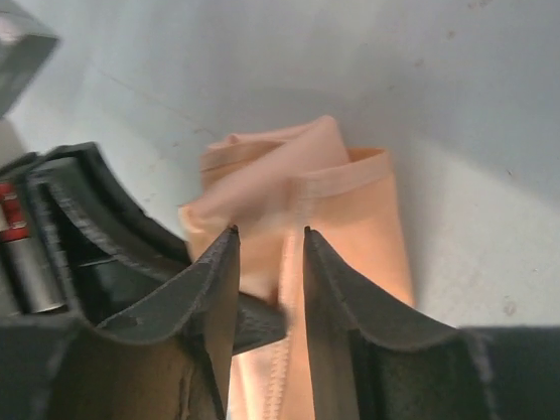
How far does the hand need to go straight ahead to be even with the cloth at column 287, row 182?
2.8 centimetres

